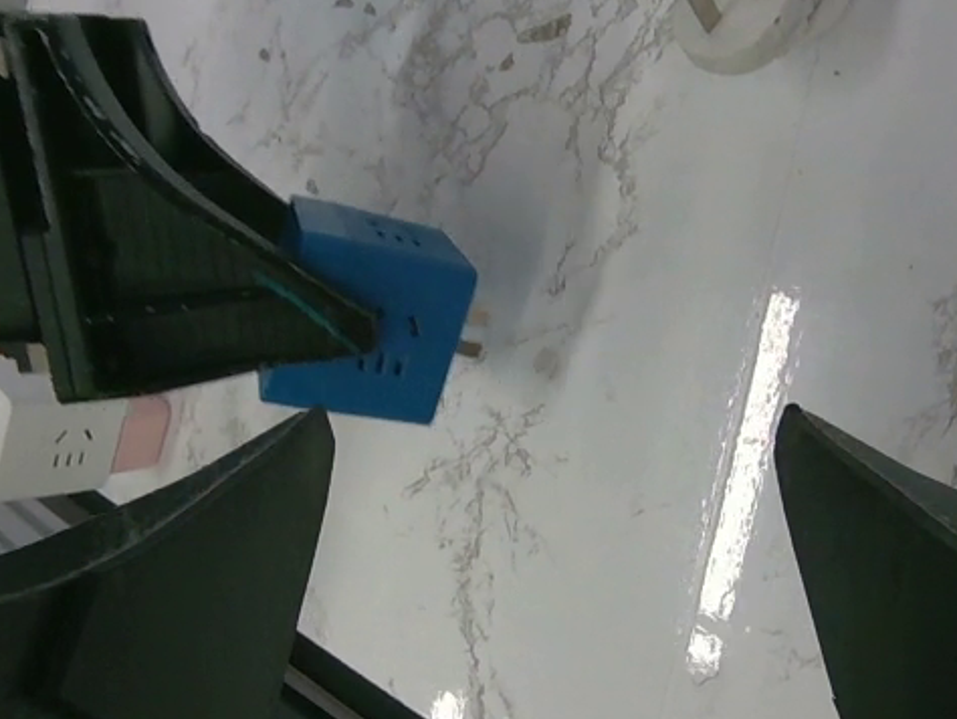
Check: the white power cube lies to the left of the end effector? Answer: Yep.
Check: the blue block @ x=396, y=267 lies to the left of the end effector? Answer: Yep.
Tell me the distance from the viewpoint to the white power cube. [inches] Tell me briefly. Answer: 15.4 in or so.
